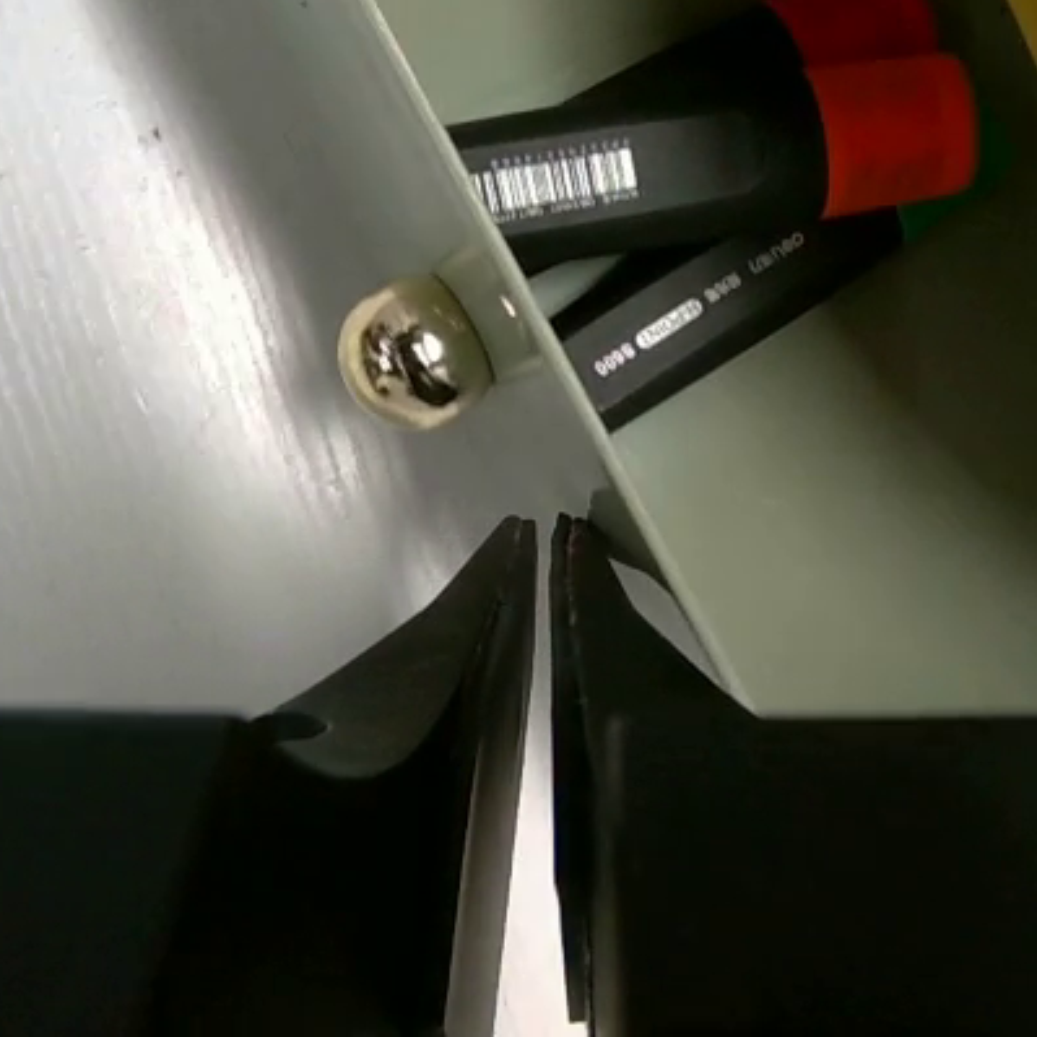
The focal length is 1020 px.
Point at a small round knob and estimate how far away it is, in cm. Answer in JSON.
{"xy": [409, 349], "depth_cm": 14.1}
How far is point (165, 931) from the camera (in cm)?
2.9
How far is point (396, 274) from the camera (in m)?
0.193
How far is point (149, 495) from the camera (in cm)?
19.0
